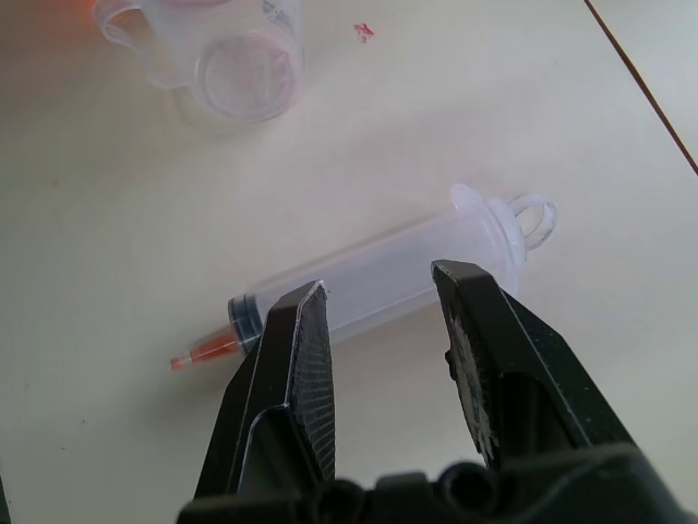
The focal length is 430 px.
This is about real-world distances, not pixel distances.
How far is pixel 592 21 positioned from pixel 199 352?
10.97 inches

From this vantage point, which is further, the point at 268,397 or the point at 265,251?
the point at 265,251

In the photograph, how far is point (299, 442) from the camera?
64 millimetres

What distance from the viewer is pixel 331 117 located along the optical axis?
22.2 centimetres

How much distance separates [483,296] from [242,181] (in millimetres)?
166

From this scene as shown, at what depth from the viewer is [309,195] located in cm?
21.4

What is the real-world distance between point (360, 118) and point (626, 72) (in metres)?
0.155

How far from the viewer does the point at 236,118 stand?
218 mm

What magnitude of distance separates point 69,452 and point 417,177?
203mm

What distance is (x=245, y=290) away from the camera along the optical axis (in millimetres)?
200

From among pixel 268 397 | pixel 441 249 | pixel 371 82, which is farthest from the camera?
pixel 371 82

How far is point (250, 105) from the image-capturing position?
0.216 m

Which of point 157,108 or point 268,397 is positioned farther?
point 157,108

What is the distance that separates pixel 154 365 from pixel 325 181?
11.7 centimetres

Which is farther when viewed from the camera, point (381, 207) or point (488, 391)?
point (381, 207)

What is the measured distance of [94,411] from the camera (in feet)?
0.618

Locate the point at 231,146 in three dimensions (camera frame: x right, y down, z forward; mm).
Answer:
(-57, -58, 218)

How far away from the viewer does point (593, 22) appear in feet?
0.804

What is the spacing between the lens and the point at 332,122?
0.727 ft

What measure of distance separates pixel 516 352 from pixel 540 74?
22.2cm

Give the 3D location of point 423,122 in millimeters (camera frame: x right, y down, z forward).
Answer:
(41, -72, 222)

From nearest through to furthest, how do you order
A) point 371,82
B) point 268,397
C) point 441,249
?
1. point 268,397
2. point 441,249
3. point 371,82

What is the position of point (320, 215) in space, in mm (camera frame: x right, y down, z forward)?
(-12, -23, 212)
